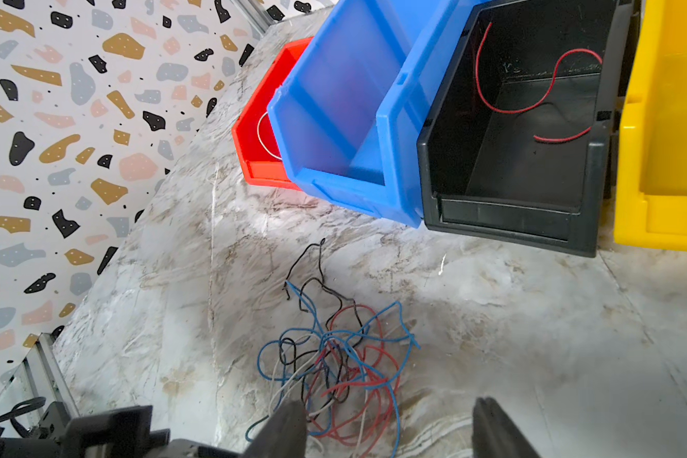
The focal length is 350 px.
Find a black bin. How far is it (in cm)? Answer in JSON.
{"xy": [508, 187], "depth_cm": 28.9}
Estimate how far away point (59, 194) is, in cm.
60.7
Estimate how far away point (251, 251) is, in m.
0.427
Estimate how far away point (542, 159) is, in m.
0.286
